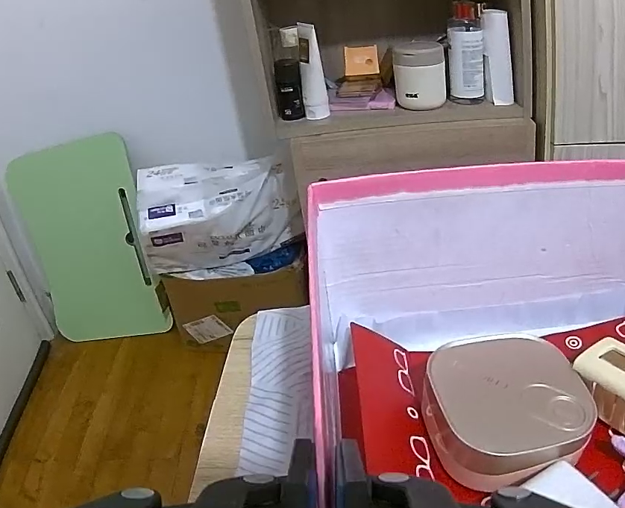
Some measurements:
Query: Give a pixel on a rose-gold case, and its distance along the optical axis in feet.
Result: <503, 410>, 0.7 ft
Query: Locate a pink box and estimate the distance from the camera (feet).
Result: <496, 171>, 0.9 ft
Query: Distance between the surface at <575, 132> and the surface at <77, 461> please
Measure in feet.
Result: 4.3
